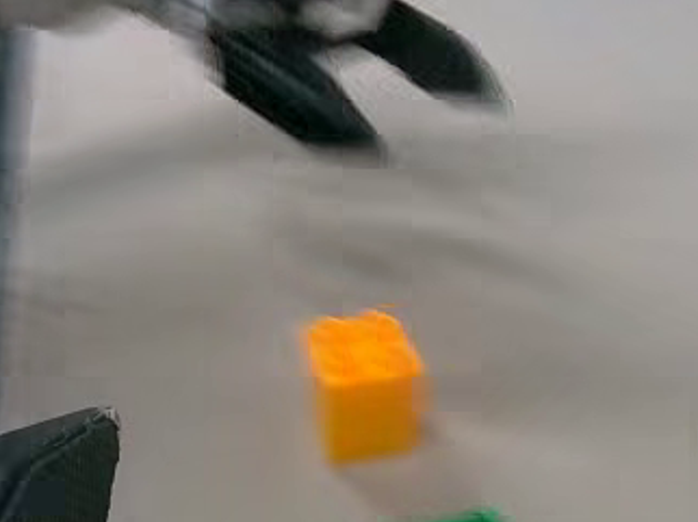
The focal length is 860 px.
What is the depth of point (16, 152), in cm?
46.1
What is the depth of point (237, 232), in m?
0.40
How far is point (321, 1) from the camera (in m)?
0.34
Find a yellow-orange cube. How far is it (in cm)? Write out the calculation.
Location: (365, 362)
Opposite edges: (357, 317), (381, 456)
Size in pixels = √((381 − 357)² + (456 − 317)²) = 141 px
Actual size ≈ 4.6 cm
Depth = focal length × actual size / size in pixels = 860 × 4.6 / 141 = 28.1 cm
